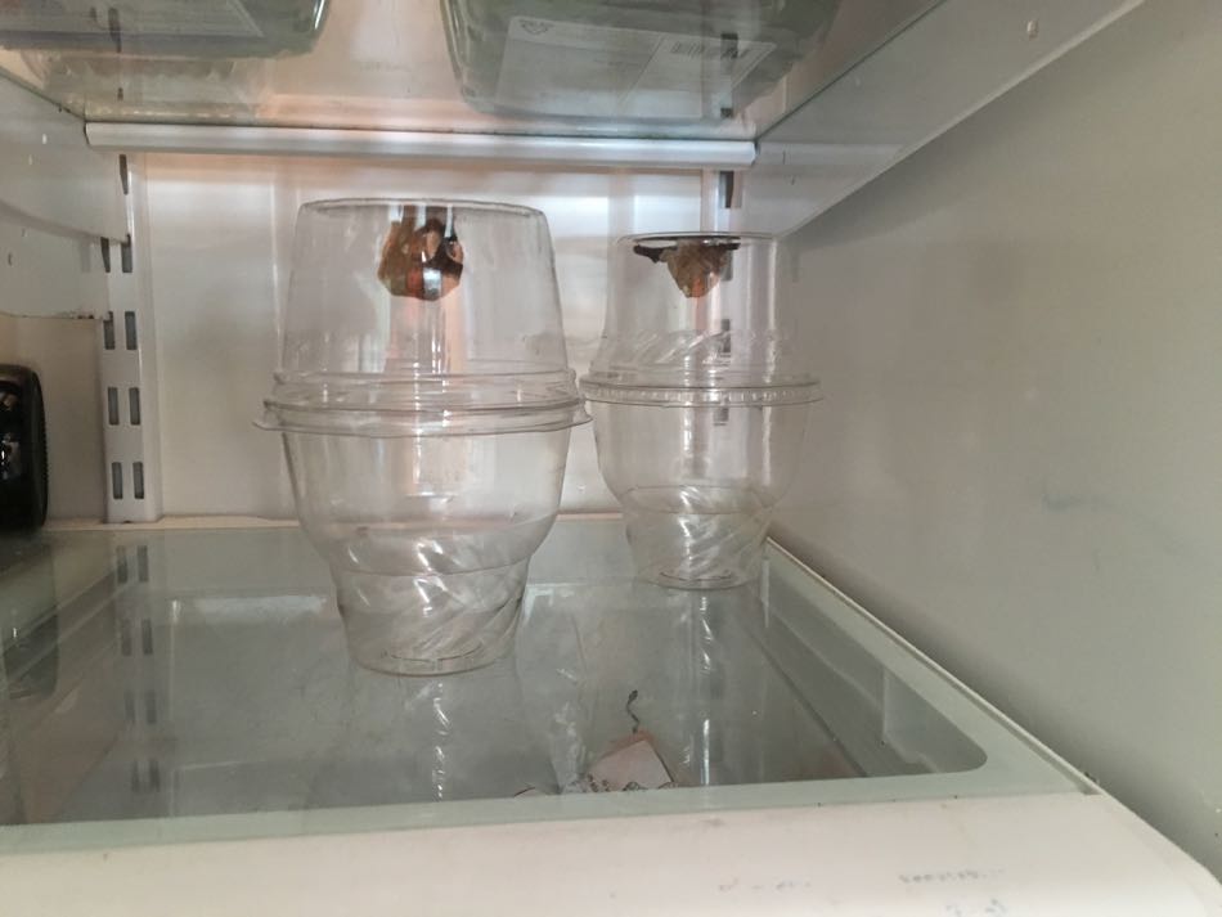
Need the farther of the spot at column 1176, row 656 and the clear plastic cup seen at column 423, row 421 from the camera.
clear plastic cup seen at column 423, row 421

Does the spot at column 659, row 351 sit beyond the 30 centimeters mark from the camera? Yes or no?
Yes

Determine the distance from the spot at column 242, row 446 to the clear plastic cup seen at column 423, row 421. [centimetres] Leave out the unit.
18.8

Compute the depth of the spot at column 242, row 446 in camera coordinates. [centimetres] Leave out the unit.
58.9

